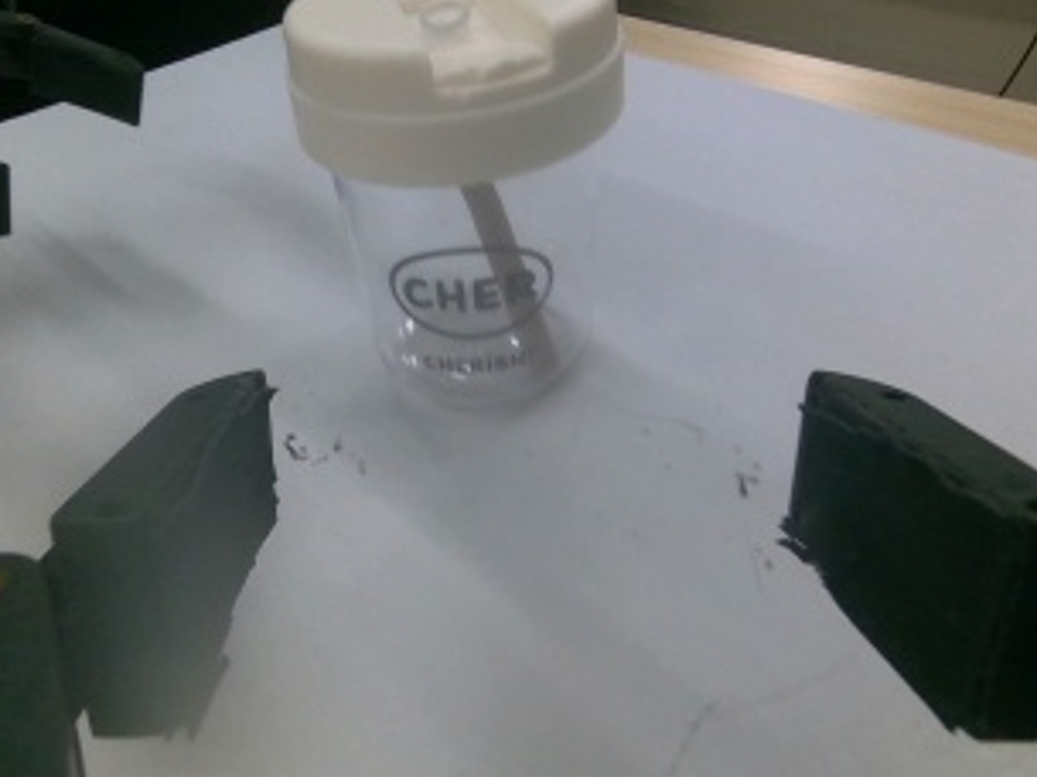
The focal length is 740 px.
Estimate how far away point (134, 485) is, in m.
0.069
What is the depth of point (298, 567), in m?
0.196
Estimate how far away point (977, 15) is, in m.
1.171
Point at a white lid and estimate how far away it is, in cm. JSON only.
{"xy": [458, 69], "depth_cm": 15.2}
